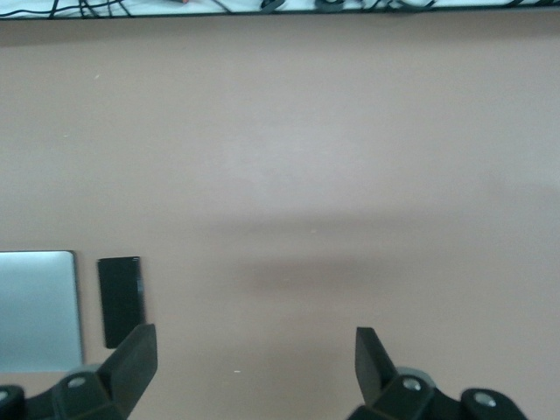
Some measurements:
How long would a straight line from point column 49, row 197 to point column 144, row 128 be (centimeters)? Best guess: 20.3 cm.
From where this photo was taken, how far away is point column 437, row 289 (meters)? Roughly 0.562 m from the viewpoint.
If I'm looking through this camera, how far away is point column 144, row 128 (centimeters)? Maybe 55.5 cm.
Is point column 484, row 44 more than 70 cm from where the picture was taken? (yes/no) No.
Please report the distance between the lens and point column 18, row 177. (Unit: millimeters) Point column 18, row 177 sits about 567 mm away.
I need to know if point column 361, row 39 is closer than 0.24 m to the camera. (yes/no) No.
